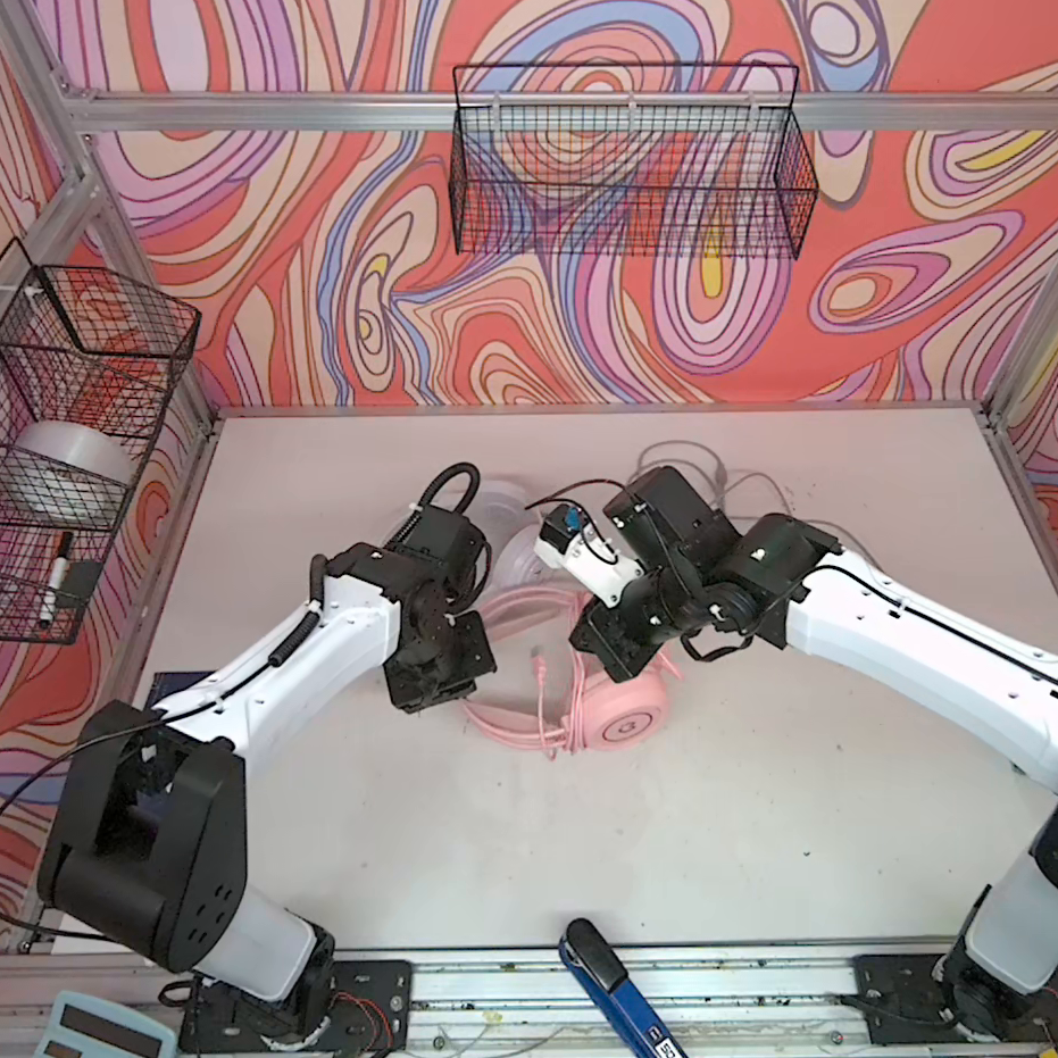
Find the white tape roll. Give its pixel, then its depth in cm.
(73, 473), 70.6 cm
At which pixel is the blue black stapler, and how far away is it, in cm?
(586, 950), 72.9 cm
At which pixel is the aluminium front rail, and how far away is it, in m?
(468, 1027), 0.736 m
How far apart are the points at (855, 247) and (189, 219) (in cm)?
85.3
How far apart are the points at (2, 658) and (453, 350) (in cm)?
66.4
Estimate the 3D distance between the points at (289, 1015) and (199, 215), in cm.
87.9
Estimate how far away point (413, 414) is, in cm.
126.4
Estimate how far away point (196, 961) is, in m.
0.460
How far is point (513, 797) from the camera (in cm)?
87.0
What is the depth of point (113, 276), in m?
0.836
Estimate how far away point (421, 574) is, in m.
0.629
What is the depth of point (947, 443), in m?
1.224
